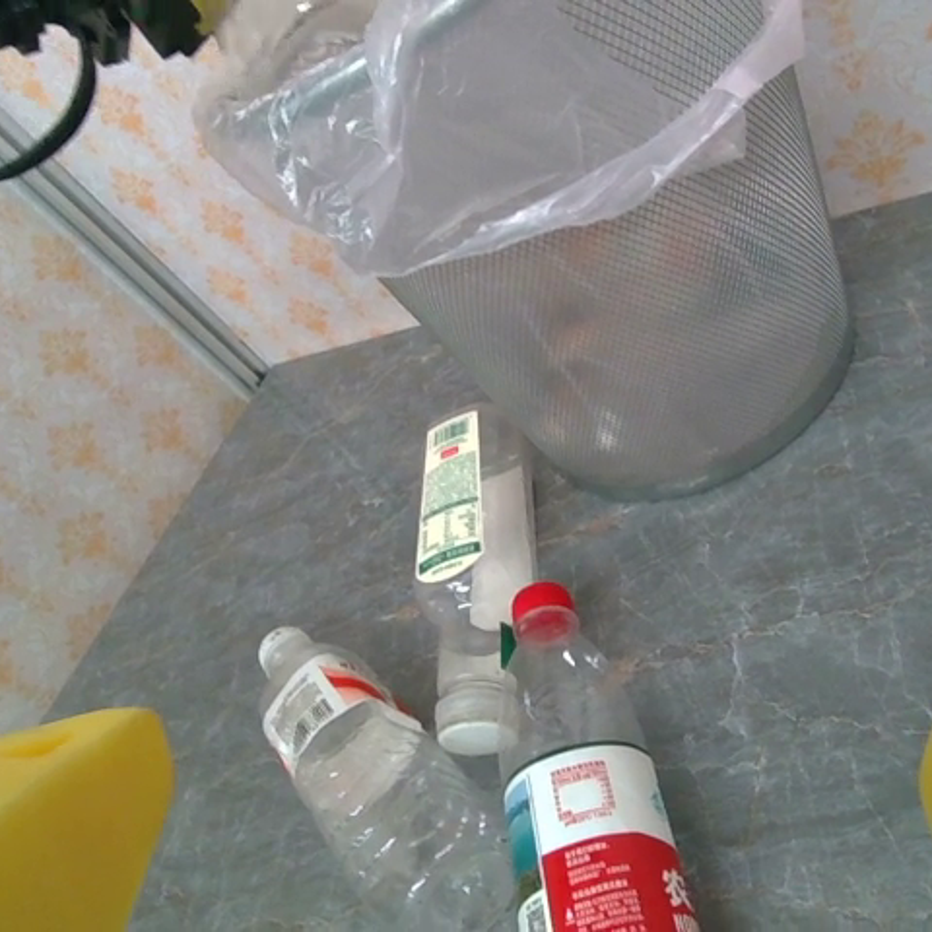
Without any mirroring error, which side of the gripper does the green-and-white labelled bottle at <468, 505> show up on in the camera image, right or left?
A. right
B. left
B. left
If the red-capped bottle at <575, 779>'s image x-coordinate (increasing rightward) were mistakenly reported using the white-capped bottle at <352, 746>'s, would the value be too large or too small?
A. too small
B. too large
A. too small
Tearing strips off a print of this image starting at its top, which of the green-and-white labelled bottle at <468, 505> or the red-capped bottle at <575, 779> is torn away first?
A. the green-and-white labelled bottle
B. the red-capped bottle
A. the green-and-white labelled bottle
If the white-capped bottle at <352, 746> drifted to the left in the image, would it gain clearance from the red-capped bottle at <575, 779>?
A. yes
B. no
A. yes
